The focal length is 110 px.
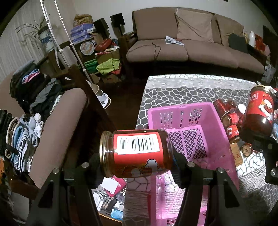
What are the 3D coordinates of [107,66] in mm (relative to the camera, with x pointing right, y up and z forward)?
(-309, 497, 958)

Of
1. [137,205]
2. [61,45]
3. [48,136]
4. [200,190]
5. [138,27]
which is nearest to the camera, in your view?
[200,190]

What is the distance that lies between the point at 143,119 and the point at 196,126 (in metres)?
0.183

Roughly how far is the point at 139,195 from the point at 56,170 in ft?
0.815

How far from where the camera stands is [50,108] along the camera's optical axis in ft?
1.562

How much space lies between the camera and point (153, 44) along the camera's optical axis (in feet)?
2.909

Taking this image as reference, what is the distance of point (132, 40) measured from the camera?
1.009 meters

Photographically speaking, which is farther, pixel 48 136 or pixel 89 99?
pixel 89 99

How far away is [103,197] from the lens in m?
0.454

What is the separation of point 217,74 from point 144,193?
1178 millimetres

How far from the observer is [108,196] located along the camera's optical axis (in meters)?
0.456

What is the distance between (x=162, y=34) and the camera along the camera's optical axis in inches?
41.34

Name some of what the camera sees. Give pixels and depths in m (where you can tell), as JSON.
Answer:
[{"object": "table", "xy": [173, 92], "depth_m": 0.415}, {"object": "flat amber box", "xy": [237, 156]}, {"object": "jar", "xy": [137, 153], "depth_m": 0.087}, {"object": "pink basket", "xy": [224, 137], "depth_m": 0.185}]

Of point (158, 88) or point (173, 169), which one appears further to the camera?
point (158, 88)

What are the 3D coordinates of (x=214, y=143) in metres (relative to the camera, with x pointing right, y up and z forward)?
(0.204, -0.073, 0.226)

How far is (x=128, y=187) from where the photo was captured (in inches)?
9.89

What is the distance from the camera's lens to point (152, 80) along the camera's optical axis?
489 mm

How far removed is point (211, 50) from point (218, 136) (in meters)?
0.975
